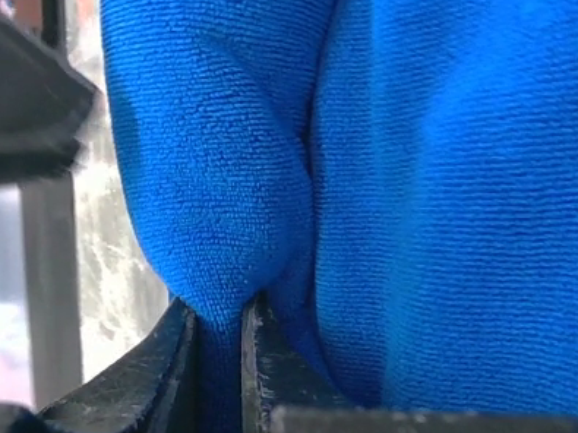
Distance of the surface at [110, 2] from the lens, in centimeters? 12.8
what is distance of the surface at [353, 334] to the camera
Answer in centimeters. 13.1
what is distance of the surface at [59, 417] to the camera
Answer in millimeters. 68
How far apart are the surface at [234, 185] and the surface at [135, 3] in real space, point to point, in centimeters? 4.5
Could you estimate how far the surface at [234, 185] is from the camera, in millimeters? 124
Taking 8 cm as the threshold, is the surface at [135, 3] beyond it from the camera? yep
